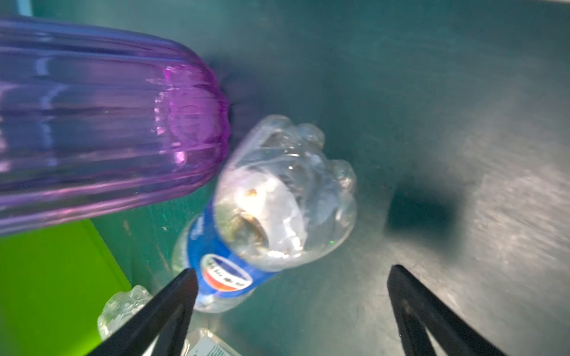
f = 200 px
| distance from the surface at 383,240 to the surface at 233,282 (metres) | 0.08 |
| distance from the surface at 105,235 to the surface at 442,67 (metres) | 0.48 |
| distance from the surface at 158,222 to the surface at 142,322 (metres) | 0.21 |
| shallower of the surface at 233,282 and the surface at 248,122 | surface at 233,282 |
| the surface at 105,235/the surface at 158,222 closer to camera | surface at 158,222 |
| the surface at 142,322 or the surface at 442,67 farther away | surface at 442,67 |
